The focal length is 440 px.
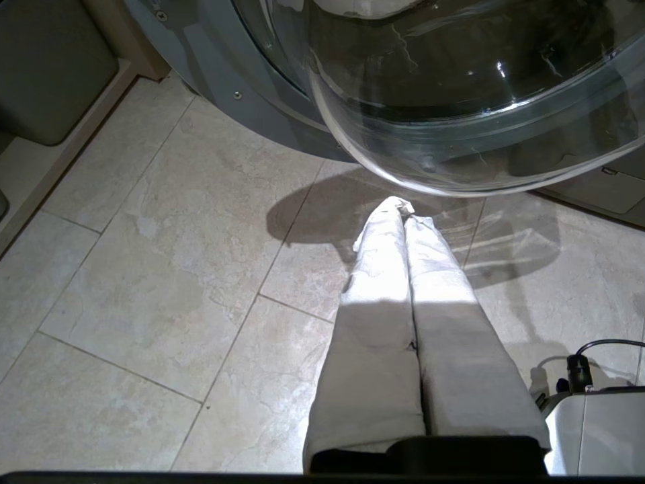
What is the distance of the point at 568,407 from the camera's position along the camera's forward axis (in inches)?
18.32

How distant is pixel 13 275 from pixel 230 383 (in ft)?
1.542

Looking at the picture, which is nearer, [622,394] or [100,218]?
[622,394]

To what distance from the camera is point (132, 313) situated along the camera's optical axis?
818mm

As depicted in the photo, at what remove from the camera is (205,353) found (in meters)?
0.777

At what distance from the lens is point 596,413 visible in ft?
1.504

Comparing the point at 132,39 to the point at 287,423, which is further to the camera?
the point at 132,39

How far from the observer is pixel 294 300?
2.637ft

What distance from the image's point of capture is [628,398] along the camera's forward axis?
46.1 cm

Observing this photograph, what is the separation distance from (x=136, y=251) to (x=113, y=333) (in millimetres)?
158

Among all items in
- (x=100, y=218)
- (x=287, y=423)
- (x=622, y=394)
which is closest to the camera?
(x=622, y=394)

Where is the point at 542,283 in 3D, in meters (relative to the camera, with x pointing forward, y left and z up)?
(0.777, -0.410, -0.077)

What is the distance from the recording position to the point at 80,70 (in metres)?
0.902

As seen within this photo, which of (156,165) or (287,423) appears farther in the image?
(156,165)

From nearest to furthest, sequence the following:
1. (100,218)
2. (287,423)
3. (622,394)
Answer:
(622,394) → (287,423) → (100,218)

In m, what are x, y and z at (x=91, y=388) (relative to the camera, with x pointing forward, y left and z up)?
(0.772, 0.388, -0.249)

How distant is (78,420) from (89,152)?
21.17 inches

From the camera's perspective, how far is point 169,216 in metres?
0.893

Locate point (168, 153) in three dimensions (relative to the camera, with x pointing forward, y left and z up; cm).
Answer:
(95.4, 32.1, 18.5)

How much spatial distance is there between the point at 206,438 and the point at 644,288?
82.0cm

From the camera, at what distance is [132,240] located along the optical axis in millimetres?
879

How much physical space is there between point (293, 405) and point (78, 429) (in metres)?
0.352

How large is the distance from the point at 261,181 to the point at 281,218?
0.319 feet
